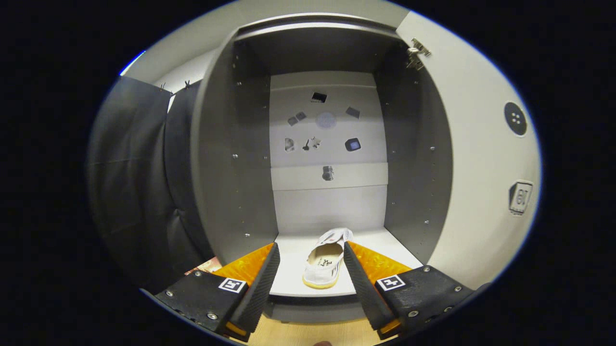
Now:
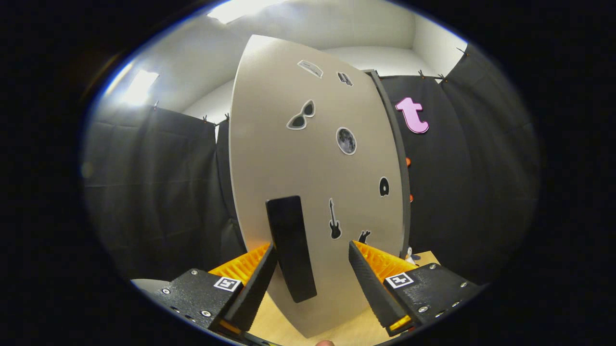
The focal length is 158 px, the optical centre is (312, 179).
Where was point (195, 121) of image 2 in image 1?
[151, 90]
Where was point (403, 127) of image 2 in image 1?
hidden
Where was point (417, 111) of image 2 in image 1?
hidden
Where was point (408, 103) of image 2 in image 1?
hidden
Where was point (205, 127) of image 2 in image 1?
[159, 96]
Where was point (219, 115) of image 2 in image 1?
[179, 83]
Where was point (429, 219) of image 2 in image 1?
hidden
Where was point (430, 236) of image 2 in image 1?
hidden
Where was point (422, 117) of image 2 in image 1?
hidden
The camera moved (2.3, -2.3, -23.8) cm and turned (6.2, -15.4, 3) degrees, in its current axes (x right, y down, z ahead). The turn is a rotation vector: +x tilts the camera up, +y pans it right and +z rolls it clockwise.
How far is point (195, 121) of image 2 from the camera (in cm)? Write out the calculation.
In image 1: (151, 90)
Lens distortion: too large to triangulate
Estimated depth: about 88.4 cm
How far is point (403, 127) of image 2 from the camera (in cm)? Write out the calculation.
In image 1: hidden, so can't triangulate
Estimated depth: about 74.6 cm
